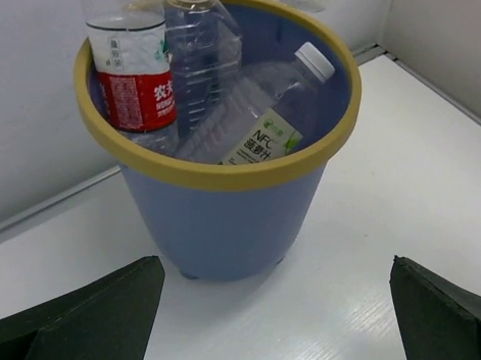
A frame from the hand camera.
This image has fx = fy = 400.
Operator: How far do I need to slide sideways to line up with the bottle at [119, 1] (millimeters)? Positive means left.
Robot: 123
Operator: Lateral offset, tool tip to the wide white cap at [308, 53] (millimeters)? Positive means left.
Robot: -26
Operator: How far do I need to slide sideways to line up with the bin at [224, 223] (millimeters)? Use signs: + is left.
Robot: 55
Operator: In the approach direction, what's the distance between the fingertips and the bin (millimeters)?
Robot: 156
